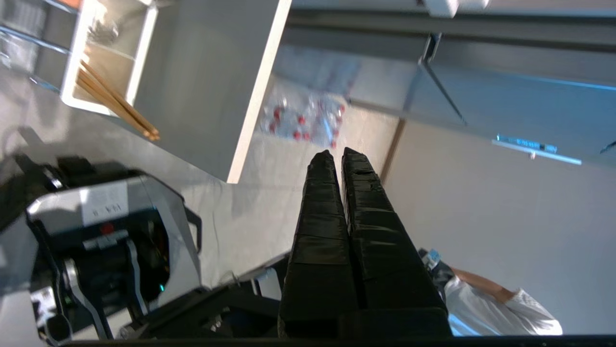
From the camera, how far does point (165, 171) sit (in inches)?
43.43

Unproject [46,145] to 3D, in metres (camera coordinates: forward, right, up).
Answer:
(0.798, -0.670, 0.086)

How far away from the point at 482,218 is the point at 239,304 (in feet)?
6.331

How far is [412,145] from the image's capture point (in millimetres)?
2295

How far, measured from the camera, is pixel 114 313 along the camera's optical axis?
2.796 feet

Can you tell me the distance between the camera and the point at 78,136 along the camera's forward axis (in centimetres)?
84.7

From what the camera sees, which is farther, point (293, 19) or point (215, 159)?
point (293, 19)

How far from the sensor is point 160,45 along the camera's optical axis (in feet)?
1.346

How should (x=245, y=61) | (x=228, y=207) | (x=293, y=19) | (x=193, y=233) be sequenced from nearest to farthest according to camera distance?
(x=245, y=61) → (x=293, y=19) → (x=193, y=233) → (x=228, y=207)

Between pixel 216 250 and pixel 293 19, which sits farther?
pixel 216 250

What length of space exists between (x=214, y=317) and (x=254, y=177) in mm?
979

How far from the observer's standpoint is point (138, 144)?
3.233 ft

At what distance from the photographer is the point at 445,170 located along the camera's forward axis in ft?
7.065

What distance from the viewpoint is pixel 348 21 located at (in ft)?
2.200

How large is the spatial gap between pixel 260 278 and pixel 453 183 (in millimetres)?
1839

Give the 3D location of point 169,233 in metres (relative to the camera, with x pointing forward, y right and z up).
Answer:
(0.945, -0.417, -0.164)

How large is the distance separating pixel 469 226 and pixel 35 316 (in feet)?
7.106
